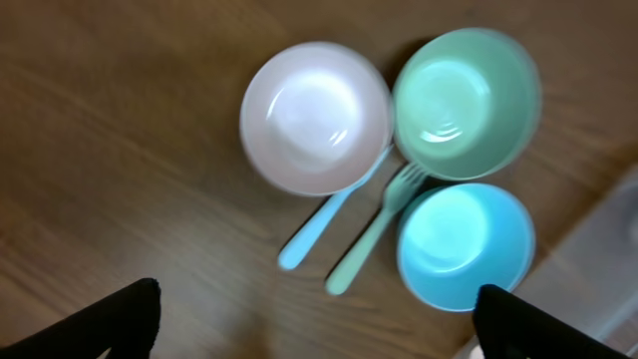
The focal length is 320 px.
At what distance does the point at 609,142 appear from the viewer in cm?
32.1

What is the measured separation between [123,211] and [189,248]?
0.07 m

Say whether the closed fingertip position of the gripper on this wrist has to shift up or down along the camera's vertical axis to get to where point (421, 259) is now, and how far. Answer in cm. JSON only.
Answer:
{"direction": "down", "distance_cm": 4.7}

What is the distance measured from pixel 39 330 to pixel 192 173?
23.2cm

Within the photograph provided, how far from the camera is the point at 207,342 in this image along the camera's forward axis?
33.9 cm

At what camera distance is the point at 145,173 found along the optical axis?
304 mm

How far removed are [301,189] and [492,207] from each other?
0.18 metres

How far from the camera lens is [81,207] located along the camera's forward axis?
30.7 centimetres

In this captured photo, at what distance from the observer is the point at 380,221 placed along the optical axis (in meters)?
0.32

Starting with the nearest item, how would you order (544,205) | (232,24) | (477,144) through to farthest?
1. (232,24)
2. (477,144)
3. (544,205)

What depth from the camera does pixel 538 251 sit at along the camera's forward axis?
1.109 ft

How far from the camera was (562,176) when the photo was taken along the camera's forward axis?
12.77 inches

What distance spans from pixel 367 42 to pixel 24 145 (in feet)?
1.08

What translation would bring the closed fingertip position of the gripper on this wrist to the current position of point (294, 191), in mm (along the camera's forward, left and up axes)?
(201, 22, 23)

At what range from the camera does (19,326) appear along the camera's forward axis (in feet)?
1.07

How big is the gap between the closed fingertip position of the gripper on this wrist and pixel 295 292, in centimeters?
25.3

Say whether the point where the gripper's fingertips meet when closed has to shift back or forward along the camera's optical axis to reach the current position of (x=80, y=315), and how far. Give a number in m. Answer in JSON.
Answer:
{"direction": "back", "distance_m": 0.026}

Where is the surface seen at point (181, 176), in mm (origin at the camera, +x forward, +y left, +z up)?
(306, 131, 5)

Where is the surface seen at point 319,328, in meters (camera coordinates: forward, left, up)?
(0.342, 0.001, -0.157)

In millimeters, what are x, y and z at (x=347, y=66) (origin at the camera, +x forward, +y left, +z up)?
(267, -23, 94)

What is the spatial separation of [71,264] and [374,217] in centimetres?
30.4

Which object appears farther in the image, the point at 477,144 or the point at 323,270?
the point at 323,270

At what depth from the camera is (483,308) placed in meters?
0.09

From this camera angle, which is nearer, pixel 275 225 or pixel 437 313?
pixel 275 225

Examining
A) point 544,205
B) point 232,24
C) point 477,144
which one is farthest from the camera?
point 544,205

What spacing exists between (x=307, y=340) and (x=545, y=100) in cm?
34.1

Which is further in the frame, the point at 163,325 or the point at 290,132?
the point at 163,325
